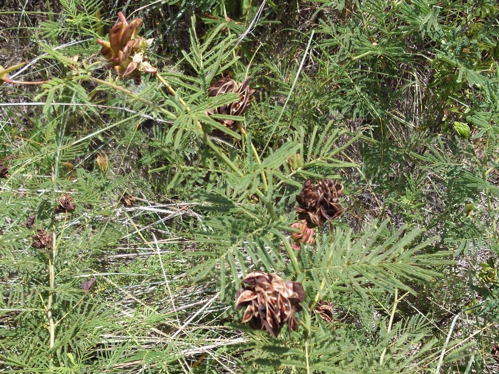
Input: narrower than 46mm, the dried seed pod at <126, 49>?
Output: Yes.
Input: Work out how far the dried seed pod at <126, 49> is from the camera's viewpoint. Use mm. No need to be exact.
Output: 371mm.
